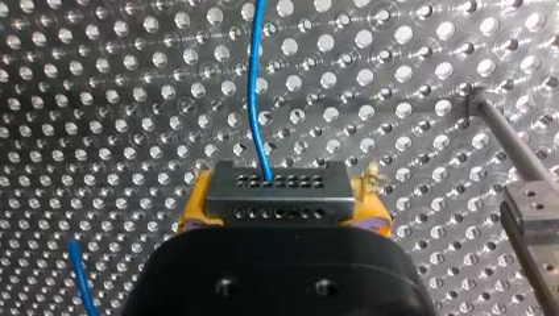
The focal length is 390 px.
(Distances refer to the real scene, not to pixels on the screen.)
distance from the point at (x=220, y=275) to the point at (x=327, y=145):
173 millimetres.
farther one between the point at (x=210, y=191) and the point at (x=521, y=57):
The point at (x=521, y=57).
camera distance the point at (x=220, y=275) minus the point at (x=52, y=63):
-182 millimetres.
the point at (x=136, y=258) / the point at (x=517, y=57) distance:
291 millimetres.
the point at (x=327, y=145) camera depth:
239 millimetres.
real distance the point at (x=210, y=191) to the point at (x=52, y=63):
200 millimetres.
